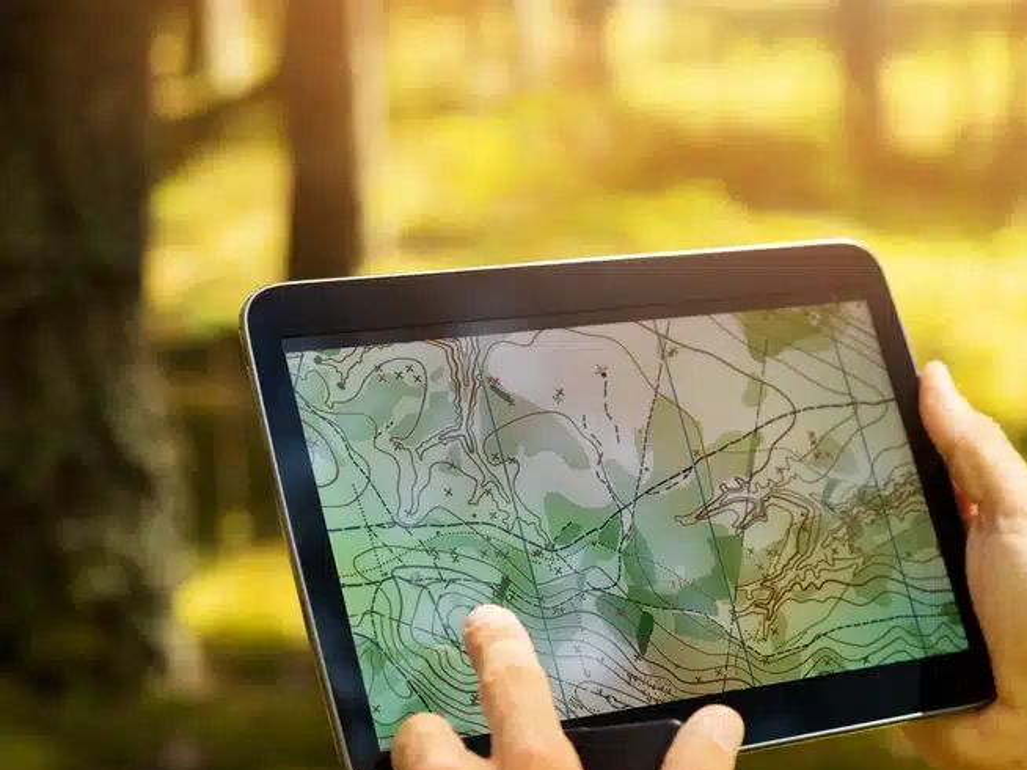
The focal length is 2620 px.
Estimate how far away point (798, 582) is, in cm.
97.4
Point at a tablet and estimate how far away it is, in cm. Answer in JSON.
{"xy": [619, 494], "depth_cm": 96.1}
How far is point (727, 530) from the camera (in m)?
0.97
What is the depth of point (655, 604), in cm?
95.1
